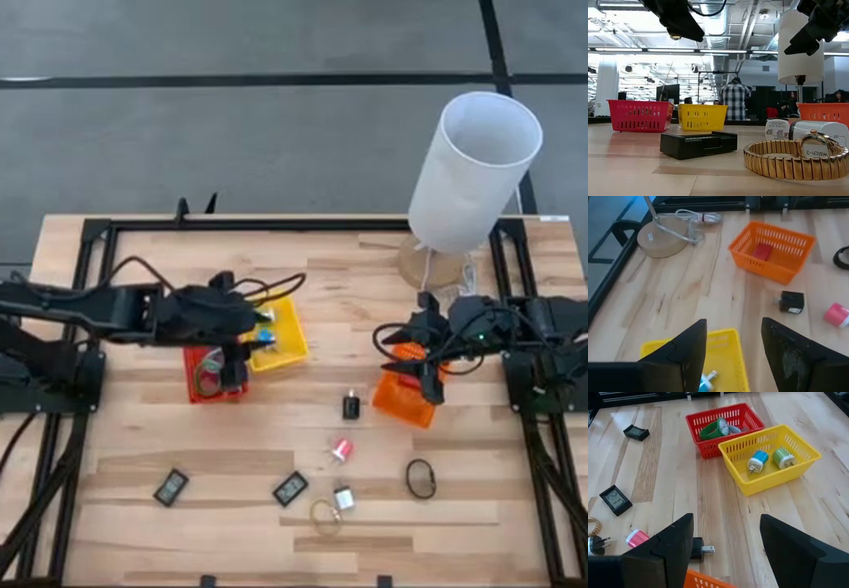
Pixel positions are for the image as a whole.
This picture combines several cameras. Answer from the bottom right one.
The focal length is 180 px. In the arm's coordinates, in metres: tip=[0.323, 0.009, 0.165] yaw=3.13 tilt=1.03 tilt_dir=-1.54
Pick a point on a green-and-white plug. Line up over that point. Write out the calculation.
Green-and-white plug: at (784, 458)
Where the gripper would land: (727, 582)
Gap right in the image ≈ 0.122 m
Gap up in the image ≈ 0.210 m
Image right, in the arm's axes = (cos(yaw), sin(yaw)) = (cos(3.13), sin(3.13)) = (-1.000, 0.012)
Image up, in the arm's axes = (-sin(yaw), cos(yaw)) = (-0.012, -1.000)
Move = gap right · image right + gap up · image up = 0.122 · (-1.000, 0.012) + 0.210 · (-0.012, -1.000) = (-0.125, -0.209) m
Target = tip + move = (0.323, 0.009) + (-0.125, -0.209) = (0.198, -0.200) m
Length of the move = √((-0.125)² + (-0.209)²) = 0.244 m
Lined up already (within 0.02 m)? 0.244 ≥ 0.02, so no
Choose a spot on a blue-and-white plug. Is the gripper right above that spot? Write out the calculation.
Blue-and-white plug: at (757, 462)
Where the gripper would land: (727, 582)
Gap right in the image ≈ 0.069 m
Gap up in the image ≈ 0.202 m
Image right, in the arm's axes = (cos(yaw), sin(yaw)) = (cos(3.13), sin(3.13)) = (-1.000, 0.012)
Image up, in the arm's axes = (-sin(yaw), cos(yaw)) = (-0.012, -1.000)
Move = gap right · image right + gap up · image up = 0.069 · (-1.000, 0.012) + 0.202 · (-0.012, -1.000) = (-0.071, -0.201) m
Target = tip + move = (0.323, 0.009) + (-0.071, -0.201) = (0.252, -0.192) m
Length of the move = √((-0.071)² + (-0.201)²) = 0.213 m
Lined up (within 0.02 m)? 0.213 ≥ 0.02, so no
